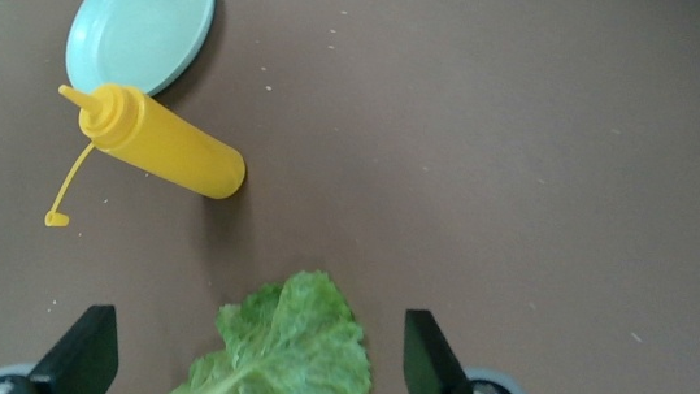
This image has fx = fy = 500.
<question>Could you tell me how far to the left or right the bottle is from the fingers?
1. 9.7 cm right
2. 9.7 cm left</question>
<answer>2. 9.7 cm left</answer>
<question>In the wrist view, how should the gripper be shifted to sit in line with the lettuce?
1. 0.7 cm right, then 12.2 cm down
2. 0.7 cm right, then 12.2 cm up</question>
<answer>1. 0.7 cm right, then 12.2 cm down</answer>
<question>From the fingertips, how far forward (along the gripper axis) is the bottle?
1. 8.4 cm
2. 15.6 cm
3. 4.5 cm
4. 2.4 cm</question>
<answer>2. 15.6 cm</answer>
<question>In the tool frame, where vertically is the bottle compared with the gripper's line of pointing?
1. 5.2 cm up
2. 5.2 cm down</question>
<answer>1. 5.2 cm up</answer>
